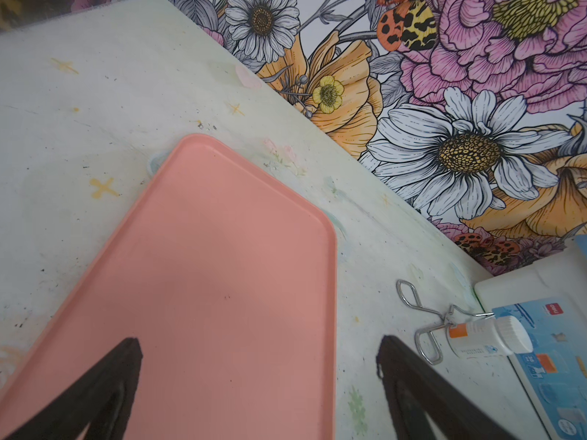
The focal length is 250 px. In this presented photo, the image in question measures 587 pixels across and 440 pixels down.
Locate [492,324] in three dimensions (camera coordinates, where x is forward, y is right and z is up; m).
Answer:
(0.385, 0.272, -0.136)

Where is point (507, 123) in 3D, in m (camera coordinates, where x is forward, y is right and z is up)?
(0.484, 0.373, 0.161)

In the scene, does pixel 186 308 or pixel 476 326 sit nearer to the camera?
pixel 186 308

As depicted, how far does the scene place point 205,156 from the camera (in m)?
0.28

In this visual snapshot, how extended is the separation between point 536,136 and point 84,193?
0.68 meters

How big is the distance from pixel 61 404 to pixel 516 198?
0.74m

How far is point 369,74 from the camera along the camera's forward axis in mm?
457

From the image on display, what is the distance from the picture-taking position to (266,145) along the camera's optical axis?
0.37 meters

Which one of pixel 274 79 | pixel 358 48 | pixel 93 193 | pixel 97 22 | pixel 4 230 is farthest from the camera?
pixel 274 79

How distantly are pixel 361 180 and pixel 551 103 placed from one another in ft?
1.01

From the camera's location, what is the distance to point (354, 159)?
52.8cm

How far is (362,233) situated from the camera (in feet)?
1.37

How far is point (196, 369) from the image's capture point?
0.598ft

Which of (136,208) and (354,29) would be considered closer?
(136,208)

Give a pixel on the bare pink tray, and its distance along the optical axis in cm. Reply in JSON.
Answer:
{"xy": [222, 247], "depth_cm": 24.2}

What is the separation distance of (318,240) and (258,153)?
0.463 ft

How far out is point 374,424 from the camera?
0.858 ft

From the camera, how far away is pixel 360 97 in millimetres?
486
